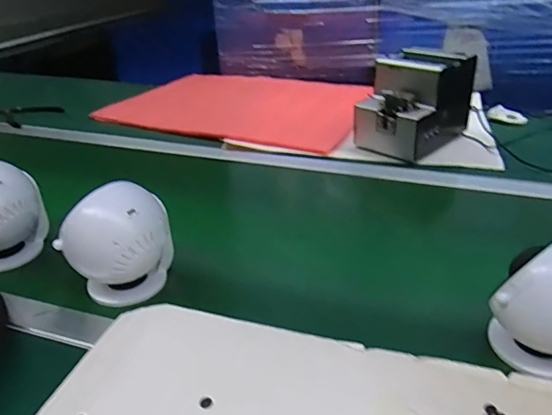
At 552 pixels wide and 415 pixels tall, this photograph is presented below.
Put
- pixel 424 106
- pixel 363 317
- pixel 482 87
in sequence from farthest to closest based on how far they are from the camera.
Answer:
pixel 363 317
pixel 482 87
pixel 424 106

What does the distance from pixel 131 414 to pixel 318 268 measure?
109.0cm

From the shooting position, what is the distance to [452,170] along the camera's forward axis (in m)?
0.803

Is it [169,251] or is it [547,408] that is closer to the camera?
[547,408]

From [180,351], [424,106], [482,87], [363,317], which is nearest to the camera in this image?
[180,351]

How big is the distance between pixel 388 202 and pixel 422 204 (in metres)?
0.090

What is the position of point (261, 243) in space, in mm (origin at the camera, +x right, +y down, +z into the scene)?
(-42, 105, 1456)

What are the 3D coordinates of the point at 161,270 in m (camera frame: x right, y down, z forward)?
(-0.134, 0.073, 0.576)

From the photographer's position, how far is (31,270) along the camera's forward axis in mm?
608

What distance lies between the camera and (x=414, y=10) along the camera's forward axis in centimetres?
110.7

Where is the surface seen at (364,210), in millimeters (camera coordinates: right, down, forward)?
(250, 9, 1397)

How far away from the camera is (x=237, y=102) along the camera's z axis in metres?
1.155

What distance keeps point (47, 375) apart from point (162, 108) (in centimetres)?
80.2

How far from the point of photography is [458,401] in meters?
0.407

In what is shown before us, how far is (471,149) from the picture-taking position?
34.26 inches

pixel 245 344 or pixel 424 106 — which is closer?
pixel 245 344

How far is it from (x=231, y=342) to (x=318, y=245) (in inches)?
39.38

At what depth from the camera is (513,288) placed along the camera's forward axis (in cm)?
40.6

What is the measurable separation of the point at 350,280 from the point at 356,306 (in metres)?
0.078

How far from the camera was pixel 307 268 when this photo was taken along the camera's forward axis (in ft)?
4.815

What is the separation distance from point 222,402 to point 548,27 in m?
1.009

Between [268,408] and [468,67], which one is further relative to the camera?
[468,67]

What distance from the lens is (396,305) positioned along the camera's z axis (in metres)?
1.432
